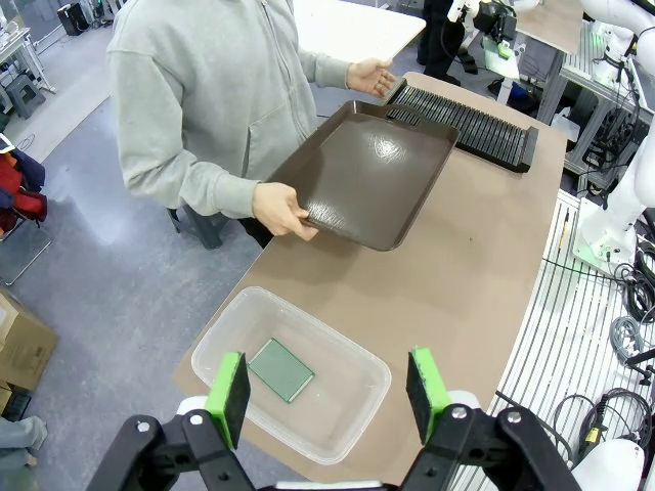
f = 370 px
Which is nearer to the camera, would you say: the spot at pixel (352, 52) or the spot at pixel (445, 377)?
[1] the spot at pixel (352, 52)
[2] the spot at pixel (445, 377)
Answer: 2
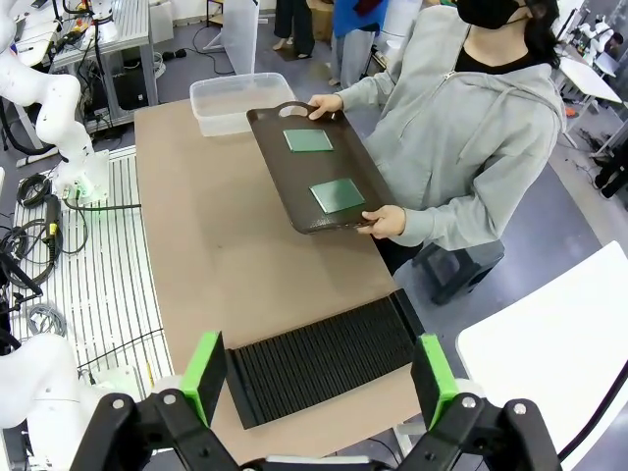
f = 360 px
Which is nearer to the camera, would you say: the spot at pixel (527, 201) or the spot at pixel (79, 238)?
[1] the spot at pixel (527, 201)
[2] the spot at pixel (79, 238)
Answer: 2
